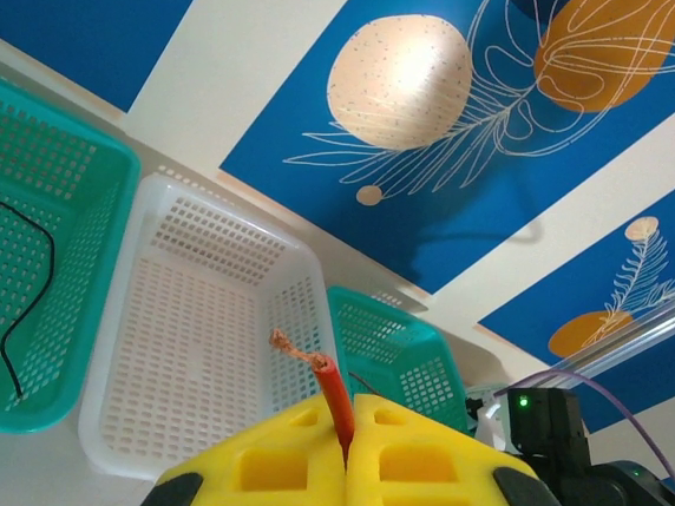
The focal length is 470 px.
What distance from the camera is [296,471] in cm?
7.3

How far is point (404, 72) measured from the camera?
1.758ft

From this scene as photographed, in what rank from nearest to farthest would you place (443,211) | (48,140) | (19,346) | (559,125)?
(19,346) < (48,140) < (559,125) < (443,211)

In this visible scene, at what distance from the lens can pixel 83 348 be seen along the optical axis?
0.366 metres

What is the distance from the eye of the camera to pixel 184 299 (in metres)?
0.593

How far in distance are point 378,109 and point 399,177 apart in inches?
4.20

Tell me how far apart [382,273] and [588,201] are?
1.072 feet

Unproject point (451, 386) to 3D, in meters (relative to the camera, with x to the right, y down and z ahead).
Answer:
(0.178, 0.208, 0.723)

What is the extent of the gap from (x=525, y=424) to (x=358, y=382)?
28.8 centimetres

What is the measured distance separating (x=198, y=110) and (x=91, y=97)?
0.121 metres

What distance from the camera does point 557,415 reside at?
1.581ft

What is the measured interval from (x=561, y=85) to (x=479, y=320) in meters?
0.442

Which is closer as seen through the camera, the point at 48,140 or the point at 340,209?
the point at 48,140

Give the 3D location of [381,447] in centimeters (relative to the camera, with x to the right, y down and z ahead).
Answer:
(0.7, 3.0, 7.1)

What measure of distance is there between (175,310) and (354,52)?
1.221 feet

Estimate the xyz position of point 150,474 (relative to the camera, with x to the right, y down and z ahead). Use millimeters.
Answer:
(-138, 164, 342)

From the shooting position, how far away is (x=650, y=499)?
1.289 feet

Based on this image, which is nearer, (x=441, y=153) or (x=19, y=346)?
(x=19, y=346)

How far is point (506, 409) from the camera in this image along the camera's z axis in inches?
20.37

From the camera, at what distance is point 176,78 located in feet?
1.719

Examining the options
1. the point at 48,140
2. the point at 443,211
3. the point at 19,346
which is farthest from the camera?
the point at 443,211

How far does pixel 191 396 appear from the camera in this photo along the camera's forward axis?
20.28 inches
